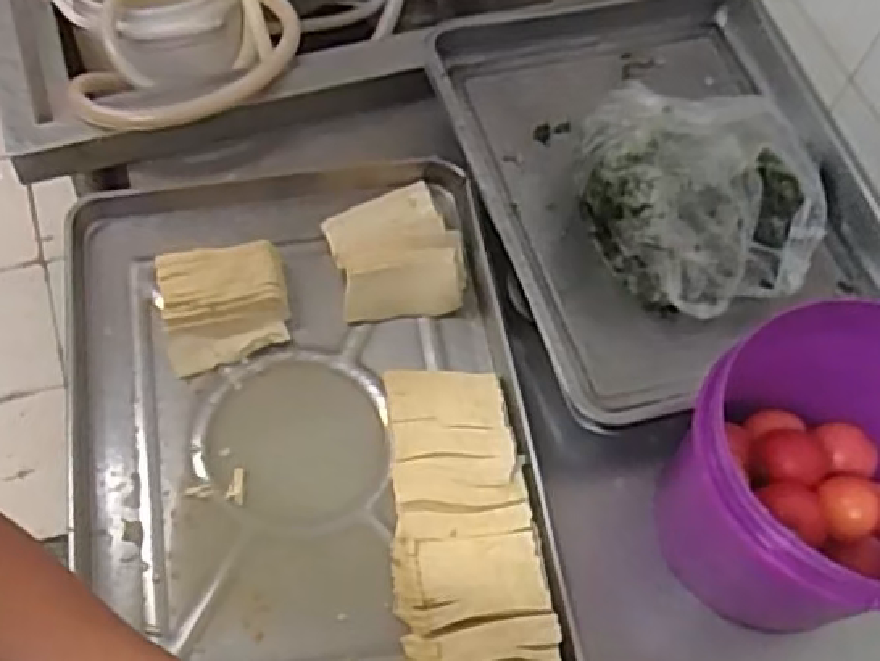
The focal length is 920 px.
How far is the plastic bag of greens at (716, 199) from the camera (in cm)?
86.4
